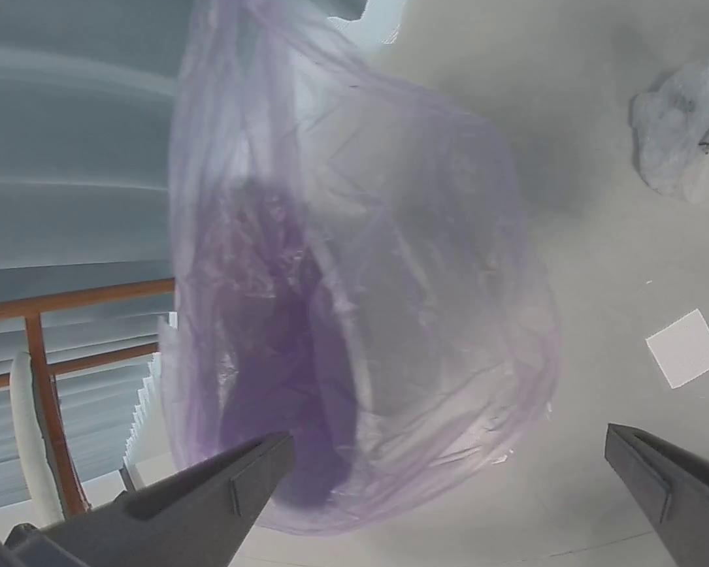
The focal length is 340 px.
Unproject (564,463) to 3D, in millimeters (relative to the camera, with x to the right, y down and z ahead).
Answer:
(217, 203, 295)

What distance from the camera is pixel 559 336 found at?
0.291 metres

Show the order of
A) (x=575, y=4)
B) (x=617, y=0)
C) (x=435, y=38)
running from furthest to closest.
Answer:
(x=435, y=38) → (x=575, y=4) → (x=617, y=0)

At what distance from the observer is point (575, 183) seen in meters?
0.270

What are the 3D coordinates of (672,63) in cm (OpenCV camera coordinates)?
(27.9, -21.3, 18.6)

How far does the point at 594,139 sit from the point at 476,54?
0.177 metres

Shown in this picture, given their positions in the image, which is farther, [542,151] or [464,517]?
[464,517]

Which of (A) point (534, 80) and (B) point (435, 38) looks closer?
(A) point (534, 80)

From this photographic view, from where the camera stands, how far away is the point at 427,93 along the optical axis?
1.238ft

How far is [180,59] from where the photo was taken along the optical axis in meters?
0.382

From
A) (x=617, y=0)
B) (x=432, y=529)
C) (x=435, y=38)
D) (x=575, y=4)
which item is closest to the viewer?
(x=617, y=0)

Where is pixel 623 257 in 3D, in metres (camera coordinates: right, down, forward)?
(0.242, -0.024, 0.245)

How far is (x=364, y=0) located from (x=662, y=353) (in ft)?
1.842

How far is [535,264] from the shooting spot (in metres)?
0.305

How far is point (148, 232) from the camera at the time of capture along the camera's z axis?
0.659 m

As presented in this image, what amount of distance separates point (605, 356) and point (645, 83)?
0.900 feet

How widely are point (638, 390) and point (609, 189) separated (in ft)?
0.660

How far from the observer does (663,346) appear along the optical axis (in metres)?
0.221

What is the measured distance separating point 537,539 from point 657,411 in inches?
9.13

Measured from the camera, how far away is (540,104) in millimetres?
285

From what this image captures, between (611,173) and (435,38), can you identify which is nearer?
(611,173)

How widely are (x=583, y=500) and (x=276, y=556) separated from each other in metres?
0.894

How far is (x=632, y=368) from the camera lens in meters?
0.243
